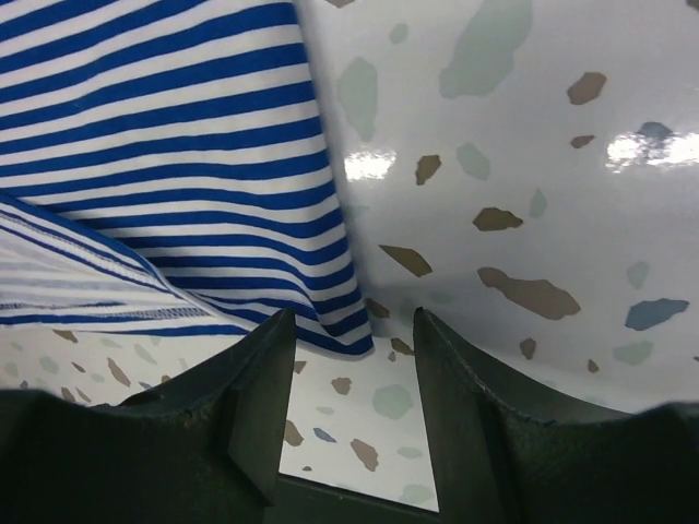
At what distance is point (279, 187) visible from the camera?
0.440ft

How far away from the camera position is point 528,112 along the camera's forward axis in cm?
10.9

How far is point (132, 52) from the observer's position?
0.450 ft

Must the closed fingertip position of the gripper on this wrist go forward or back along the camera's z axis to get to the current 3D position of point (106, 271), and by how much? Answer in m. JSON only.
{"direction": "forward", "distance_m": 0.036}

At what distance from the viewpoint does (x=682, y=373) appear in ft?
0.416

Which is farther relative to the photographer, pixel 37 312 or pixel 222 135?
pixel 37 312

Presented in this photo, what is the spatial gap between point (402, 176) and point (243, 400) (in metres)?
0.079

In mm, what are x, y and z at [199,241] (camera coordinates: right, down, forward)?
(-62, -11, 167)

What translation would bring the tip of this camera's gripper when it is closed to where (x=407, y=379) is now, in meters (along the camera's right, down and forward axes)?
(0.021, 0.025, 0.018)

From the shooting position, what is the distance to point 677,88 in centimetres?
9.6

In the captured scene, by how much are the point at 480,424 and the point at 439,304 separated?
75 millimetres

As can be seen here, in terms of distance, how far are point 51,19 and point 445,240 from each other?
5.93 inches

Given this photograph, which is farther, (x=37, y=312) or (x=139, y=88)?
(x=37, y=312)

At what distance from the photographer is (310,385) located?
19.0cm

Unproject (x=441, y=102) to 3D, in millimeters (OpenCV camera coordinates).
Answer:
(22, -45, 115)

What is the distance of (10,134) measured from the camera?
0.177 meters

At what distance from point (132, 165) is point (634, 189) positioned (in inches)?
6.48

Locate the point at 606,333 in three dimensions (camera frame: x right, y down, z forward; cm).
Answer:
(7.5, 2.0, 12.9)

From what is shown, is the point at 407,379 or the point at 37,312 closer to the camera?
the point at 407,379

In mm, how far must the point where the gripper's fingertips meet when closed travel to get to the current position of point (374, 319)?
12

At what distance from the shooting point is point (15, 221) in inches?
7.58

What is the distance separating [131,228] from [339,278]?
0.095m

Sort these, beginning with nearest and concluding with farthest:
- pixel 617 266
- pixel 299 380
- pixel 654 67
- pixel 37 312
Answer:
pixel 654 67 < pixel 617 266 < pixel 299 380 < pixel 37 312

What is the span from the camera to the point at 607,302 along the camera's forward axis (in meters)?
0.125

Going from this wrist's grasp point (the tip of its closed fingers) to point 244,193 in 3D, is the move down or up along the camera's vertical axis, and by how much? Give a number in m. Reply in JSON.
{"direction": "up", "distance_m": 0.043}

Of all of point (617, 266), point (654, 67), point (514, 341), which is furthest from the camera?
point (514, 341)
